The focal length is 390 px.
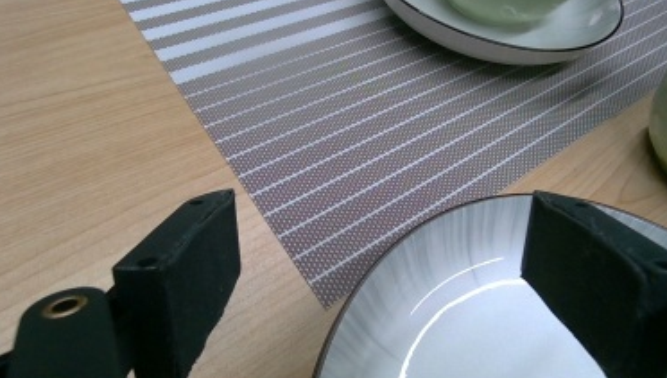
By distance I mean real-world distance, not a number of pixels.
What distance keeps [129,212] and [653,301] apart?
0.598 feet

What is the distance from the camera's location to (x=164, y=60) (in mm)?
233

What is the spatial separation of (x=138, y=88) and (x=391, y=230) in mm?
159

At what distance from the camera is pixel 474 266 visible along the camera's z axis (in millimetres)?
154

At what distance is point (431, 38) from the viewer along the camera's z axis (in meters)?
0.25

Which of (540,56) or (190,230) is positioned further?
(540,56)

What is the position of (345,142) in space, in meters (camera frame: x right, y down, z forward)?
(0.006, -0.025, 0.209)

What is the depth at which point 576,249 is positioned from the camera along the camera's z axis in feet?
0.26

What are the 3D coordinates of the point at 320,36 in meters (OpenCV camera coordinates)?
(-0.009, -0.102, 0.260)

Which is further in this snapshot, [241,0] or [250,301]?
[241,0]

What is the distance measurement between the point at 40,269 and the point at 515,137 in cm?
24.1

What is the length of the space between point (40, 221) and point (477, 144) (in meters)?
0.22

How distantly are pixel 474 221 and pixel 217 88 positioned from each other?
0.16 m

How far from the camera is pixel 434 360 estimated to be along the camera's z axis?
14.0cm

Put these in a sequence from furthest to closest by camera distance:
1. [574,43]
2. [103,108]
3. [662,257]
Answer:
[574,43], [103,108], [662,257]

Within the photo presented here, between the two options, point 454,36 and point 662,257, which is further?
point 454,36

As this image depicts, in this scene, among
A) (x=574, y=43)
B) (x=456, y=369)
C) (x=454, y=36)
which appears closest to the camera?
(x=456, y=369)

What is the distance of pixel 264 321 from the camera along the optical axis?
15.3 centimetres

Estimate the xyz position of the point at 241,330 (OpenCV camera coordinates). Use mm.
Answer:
(-35, 55, 150)

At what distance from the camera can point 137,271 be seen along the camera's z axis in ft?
0.21

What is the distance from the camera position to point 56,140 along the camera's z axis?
19.3 centimetres

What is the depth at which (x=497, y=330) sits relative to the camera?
15.1cm

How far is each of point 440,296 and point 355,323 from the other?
0.04m
